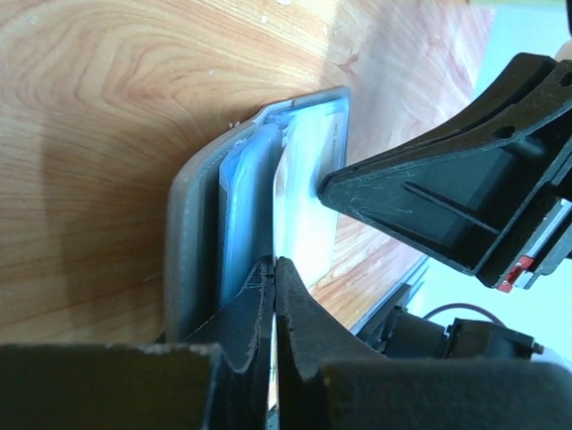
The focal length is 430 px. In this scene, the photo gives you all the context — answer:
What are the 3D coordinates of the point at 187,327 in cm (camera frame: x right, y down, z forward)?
(-2.7, 3.1, 11.7)

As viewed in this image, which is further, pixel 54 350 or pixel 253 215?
pixel 253 215

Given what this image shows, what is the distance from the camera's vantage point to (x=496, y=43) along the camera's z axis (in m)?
0.660

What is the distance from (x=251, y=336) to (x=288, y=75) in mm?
115

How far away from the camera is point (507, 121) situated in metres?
0.183

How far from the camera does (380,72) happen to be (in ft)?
0.844

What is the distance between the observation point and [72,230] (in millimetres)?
100

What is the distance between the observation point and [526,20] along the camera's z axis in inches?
25.15

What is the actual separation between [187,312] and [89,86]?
2.43 inches

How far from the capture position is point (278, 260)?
0.454ft

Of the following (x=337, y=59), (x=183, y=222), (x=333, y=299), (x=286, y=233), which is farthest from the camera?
(x=333, y=299)

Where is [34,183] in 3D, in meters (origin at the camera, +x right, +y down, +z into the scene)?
(-0.053, -0.007, 0.088)

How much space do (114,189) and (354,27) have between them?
0.497 ft

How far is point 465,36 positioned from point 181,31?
1.442ft

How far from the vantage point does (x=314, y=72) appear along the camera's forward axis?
18.5 centimetres

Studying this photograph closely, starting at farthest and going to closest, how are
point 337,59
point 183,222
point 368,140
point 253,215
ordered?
point 368,140, point 337,59, point 253,215, point 183,222

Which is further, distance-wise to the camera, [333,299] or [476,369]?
[333,299]

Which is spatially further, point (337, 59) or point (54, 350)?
point (337, 59)

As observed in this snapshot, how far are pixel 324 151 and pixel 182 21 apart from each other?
0.097m

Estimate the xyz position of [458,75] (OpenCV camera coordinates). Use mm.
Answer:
(197, -159, 493)

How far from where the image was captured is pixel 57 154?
0.091 metres

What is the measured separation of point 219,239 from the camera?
0.120 meters

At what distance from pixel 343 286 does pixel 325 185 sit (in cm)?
14.7
